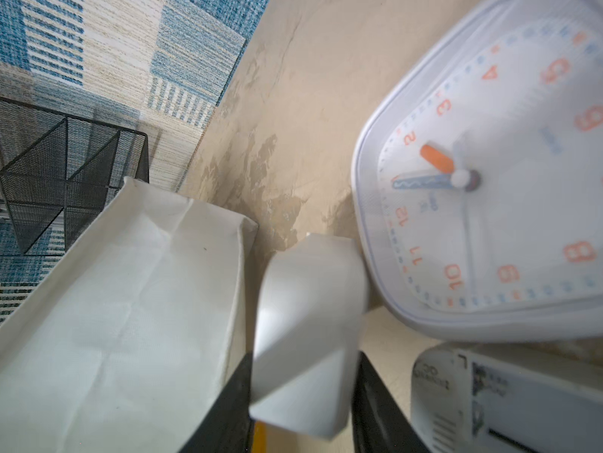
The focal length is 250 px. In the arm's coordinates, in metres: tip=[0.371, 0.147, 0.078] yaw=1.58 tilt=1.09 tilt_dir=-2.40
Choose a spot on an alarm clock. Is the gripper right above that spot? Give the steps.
Alarm clock: at (533, 176)
Spot straight below the gripper: (400, 349)
Error right in the image ≈ 0.071 m
Error up in the image ≈ 0.055 m
Image right, in the arm's axes = (cos(yaw), sin(yaw)) = (cos(1.58), sin(1.58)) = (-0.009, 1.000)
Image up, in the arm's axes = (-sin(yaw), cos(yaw)) = (-1.000, -0.009)
Move = error right × image right + error up × image up = 0.071 × (-0.009, 1.000) + 0.055 × (-1.000, -0.009) = (-0.056, 0.071) m
New position = tip + move = (0.371, 0.147) + (-0.056, 0.071) = (0.315, 0.218) m
Distance to move = √((-0.056)² + 0.071²) = 0.090 m
Lined up (within 0.02 m)? 0.090 ≥ 0.02, so no
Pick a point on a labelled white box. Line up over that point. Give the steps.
Labelled white box: at (533, 396)
Spot straight below the gripper: (400, 349)
Error right in the image ≈ 0.057 m
Error up in the image ≈ -0.002 m
Image right, in the arm's axes = (cos(yaw), sin(yaw)) = (cos(1.58), sin(1.58)) = (-0.009, 1.000)
Image up, in the arm's axes = (-sin(yaw), cos(yaw)) = (-1.000, -0.009)
Move = error right × image right + error up × image up = 0.057 × (-0.009, 1.000) + (-0.002) × (-1.000, -0.009) = (0.001, 0.057) m
New position = tip + move = (0.371, 0.147) + (0.001, 0.057) = (0.372, 0.204) m
Distance to move = √(0.001² + 0.057²) = 0.057 m
Lined up before the move (within 0.02 m)? 0.057 ≥ 0.02, so no
